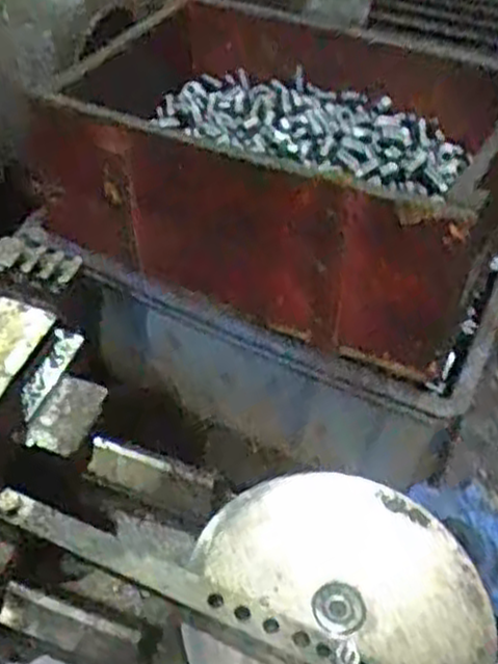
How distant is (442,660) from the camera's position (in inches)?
19.14

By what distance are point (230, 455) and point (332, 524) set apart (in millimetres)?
231

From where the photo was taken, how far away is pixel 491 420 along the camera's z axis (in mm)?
817

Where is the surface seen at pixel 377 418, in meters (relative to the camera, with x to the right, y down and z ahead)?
(0.105, 0.070, 0.673)

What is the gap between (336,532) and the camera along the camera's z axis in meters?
0.54

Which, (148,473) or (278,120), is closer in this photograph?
(148,473)

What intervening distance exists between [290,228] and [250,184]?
0.140 feet

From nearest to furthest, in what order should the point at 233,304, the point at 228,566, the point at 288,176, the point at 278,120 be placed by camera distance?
the point at 228,566 → the point at 288,176 → the point at 233,304 → the point at 278,120

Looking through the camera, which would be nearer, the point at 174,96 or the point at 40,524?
the point at 40,524

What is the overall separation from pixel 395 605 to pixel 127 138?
371 mm

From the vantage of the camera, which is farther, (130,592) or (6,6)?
(6,6)

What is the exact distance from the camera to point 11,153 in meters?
0.76

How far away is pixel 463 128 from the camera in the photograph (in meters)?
0.78

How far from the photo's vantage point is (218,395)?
2.346ft

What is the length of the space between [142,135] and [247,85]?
22.5 centimetres

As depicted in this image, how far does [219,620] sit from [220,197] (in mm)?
302

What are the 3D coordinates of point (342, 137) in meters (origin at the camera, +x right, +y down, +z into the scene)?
(0.077, -0.160, 0.692)

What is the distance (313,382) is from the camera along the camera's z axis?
67.5cm

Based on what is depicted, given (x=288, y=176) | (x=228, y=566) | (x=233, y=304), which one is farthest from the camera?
(x=233, y=304)

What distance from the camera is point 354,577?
1.700 feet

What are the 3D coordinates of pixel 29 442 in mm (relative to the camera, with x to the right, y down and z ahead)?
(-149, 75, 556)

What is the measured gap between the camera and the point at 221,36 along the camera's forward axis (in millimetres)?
817

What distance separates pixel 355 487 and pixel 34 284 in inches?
11.24
